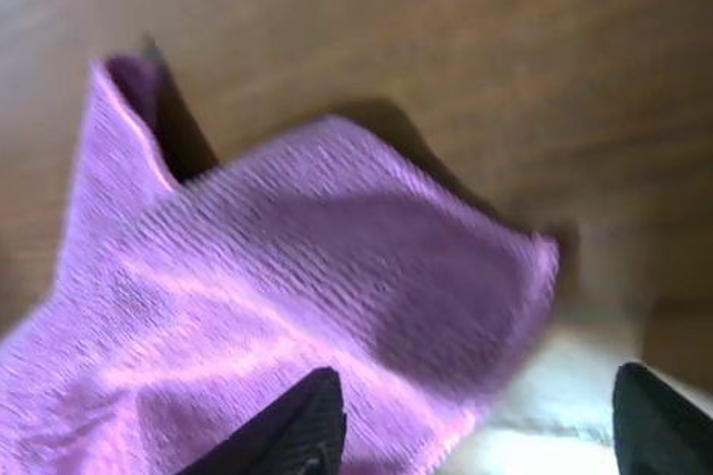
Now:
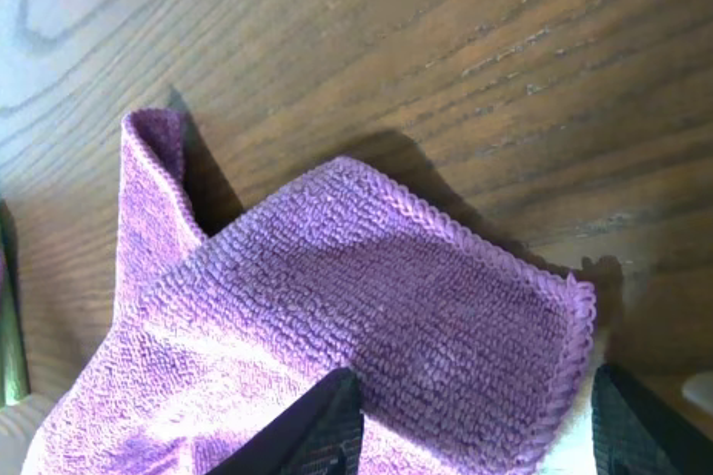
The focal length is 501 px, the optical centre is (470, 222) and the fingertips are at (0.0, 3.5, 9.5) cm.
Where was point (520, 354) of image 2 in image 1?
[491, 298]
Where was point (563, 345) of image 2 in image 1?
[528, 293]
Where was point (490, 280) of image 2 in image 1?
[468, 237]
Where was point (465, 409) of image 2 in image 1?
[440, 341]
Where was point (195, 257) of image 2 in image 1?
[184, 197]
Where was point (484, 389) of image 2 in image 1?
[459, 326]
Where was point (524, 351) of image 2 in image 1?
[495, 296]
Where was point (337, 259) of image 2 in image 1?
[327, 209]
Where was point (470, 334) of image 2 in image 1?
[448, 279]
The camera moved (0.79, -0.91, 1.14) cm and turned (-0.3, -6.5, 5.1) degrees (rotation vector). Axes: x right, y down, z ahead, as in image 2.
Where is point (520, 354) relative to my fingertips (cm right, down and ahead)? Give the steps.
Same point in image 1: (491, 298)
Lens distortion: small
Without the rotation = (491, 298) rotated by (0.3, 6.5, -5.1) degrees = (555, 291)
Parallax in y = 291 - 354 = -63 px
Pixels from centre = 291 - 222 = 69 px
Depth = (focal length · move down - pixels from centre · move ahead) / parallax = (501 · (-0.91) - 69 · 1.14) / (-63) = (-455.91 - 78.66) / (-63) = -534.57 / (-63) = 8.5 cm
Right of the camera = (x - centre x) · depth / focal length = (520 - 470) · 8.5 / 501 = 0.8 cm
Down from the camera = (y - centre y) · depth / focal length = (354 - 222) · 8.5 / 501 = 2.2 cm
From the fingertips = (right, down, depth) - fingertips = (0.8, 2.2, 8.5) - (0.0, 3.5, 9.5) = (0.8, -1.3, -1.0) cm
Would closing now pinch that exact spot? maybe
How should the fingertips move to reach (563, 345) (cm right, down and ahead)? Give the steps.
Same point in image 1: (528, 293)
Lens distortion: small
Without the rotation = (528, 293) rotated by (0.3, 6.5, -5.1) degrees = (593, 284)
Parallax in y = 284 - 345 = -61 px
Pixels from centre = 284 - 222 = 62 px
Depth = (focal length · move down - pixels from centre · move ahead) / parallax = (501 · (-0.91) - 62 · 1.14) / (-61) = (-455.91 - 70.68) / (-61) = -526.59 / (-61) = 8.6 cm
Right of the camera = (x - centre x) · depth / focal length = (563 - 470) · 8.6 / 501 = 1.6 cm
Down from the camera = (y - centre y) · depth / focal length = (345 - 222) · 8.6 / 501 = 2.1 cm
From the fingertips = (right, down, depth) - fingertips = (1.6, 2.1, 8.6) - (0.0, 3.5, 9.5) = (1.6, -1.4, -0.9) cm
Would closing now pinch that exact spot? maybe
